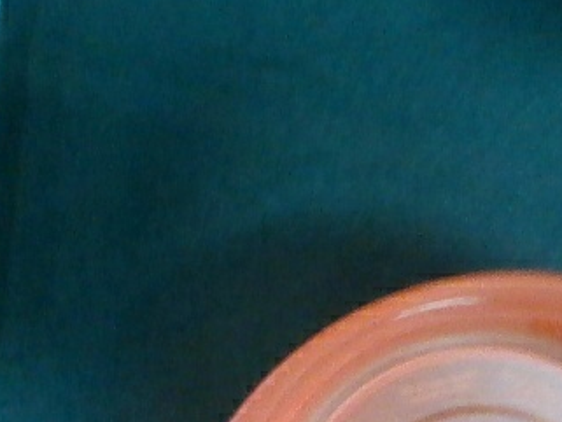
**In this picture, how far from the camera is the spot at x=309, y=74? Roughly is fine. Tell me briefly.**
About 9 in from the camera.

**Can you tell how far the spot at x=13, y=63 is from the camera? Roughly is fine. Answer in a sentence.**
It's about 9 in away.

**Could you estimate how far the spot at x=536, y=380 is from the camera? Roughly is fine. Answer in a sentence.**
That's 9 in.

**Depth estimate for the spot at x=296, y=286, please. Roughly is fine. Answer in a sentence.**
I'd estimate 9 in.

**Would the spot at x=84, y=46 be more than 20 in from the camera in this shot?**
No

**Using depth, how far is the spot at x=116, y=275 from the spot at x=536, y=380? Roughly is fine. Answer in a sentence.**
That's roughly 4 in.

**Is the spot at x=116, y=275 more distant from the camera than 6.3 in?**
Yes

